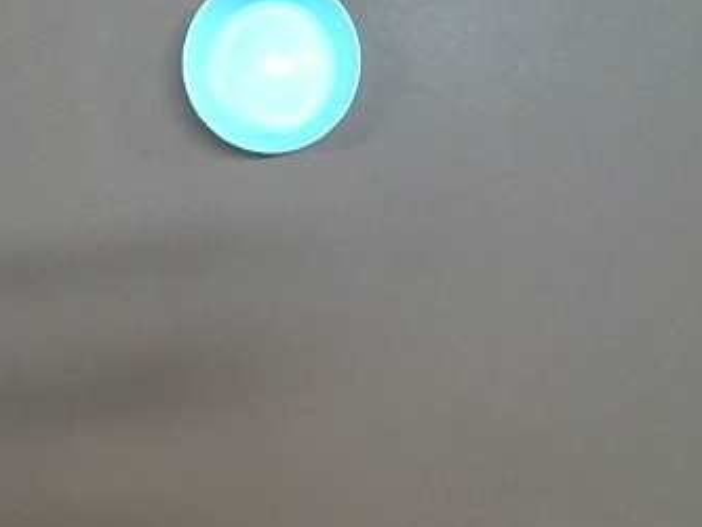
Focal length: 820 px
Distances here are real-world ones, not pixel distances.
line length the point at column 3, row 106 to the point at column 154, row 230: 5.7 inches.
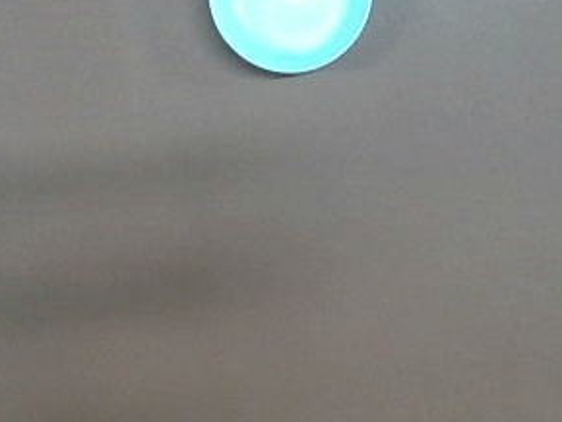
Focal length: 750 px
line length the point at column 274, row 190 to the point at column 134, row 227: 4.8 inches.
